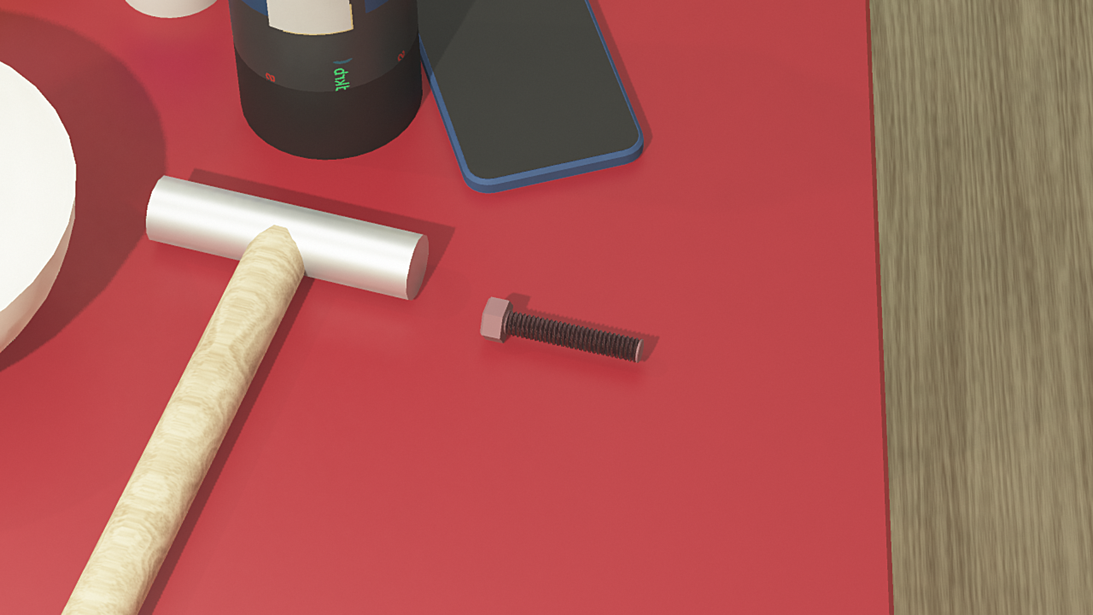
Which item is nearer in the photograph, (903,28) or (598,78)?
(598,78)

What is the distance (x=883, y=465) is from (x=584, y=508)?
0.378 ft

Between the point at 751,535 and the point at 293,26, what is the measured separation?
27.5 cm

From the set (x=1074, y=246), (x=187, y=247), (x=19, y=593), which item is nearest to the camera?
(x=19, y=593)

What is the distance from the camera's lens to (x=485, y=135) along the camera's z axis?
5.013ft

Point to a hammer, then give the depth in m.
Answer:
(227, 356), 1.431 m

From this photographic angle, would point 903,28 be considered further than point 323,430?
Yes

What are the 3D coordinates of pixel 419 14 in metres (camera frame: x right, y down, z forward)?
(-0.053, -0.124, 1.575)

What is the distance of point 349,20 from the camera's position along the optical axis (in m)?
1.476

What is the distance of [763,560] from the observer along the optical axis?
1.392 m

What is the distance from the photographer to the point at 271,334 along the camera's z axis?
145.2cm

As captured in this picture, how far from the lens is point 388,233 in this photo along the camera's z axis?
1.469 meters

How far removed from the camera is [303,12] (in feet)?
4.819

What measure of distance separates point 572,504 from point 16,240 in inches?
9.94

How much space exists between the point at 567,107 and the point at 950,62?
1363mm

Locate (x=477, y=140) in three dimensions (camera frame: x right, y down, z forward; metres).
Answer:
(-0.028, -0.068, 1.526)

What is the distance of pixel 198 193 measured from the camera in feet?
4.873

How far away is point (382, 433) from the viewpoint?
1.437m
